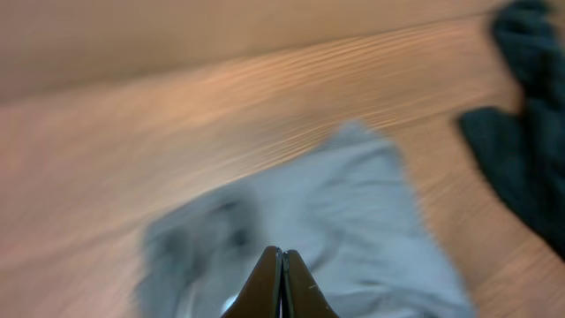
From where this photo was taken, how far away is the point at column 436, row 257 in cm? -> 32.3 centimeters
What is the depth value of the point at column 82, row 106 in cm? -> 29.9 centimeters
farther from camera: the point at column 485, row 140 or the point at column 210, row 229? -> the point at column 485, row 140
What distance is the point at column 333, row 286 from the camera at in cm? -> 28.1 centimeters
